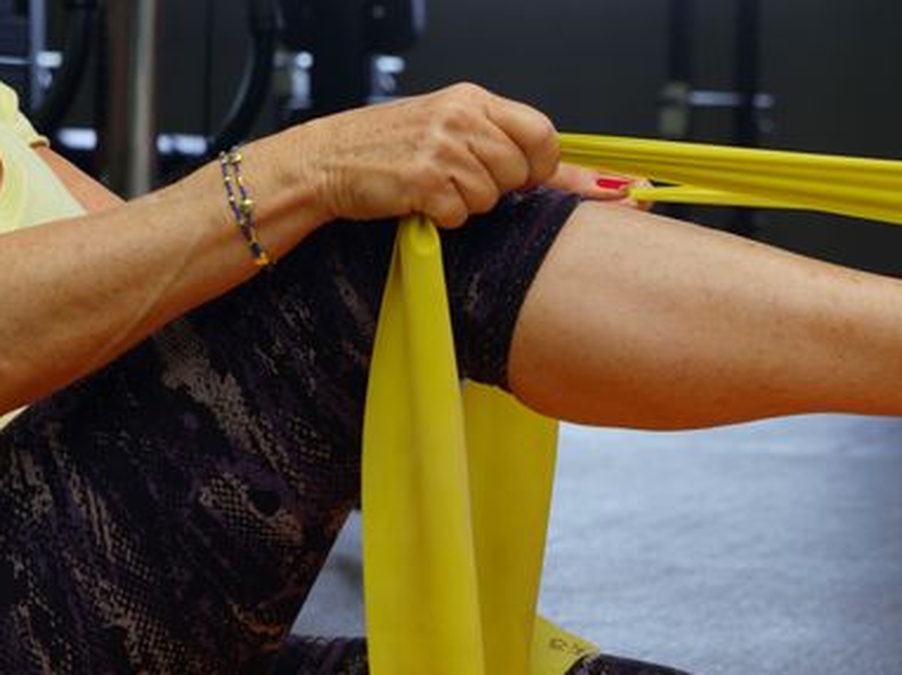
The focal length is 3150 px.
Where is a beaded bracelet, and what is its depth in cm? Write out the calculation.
Position in the image: (242, 206)
Edge pixels: (225, 152), (263, 267)
Size in the image = √((263 − 225)² + (267 − 152)²) = 121 px
True size ≈ 6.1 cm
Depth = focal length × true size / size in the image = 3150 × 6.1 / 121 = 158.8 cm
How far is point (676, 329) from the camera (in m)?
1.60
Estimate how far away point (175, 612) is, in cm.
163.6
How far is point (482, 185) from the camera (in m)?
1.59
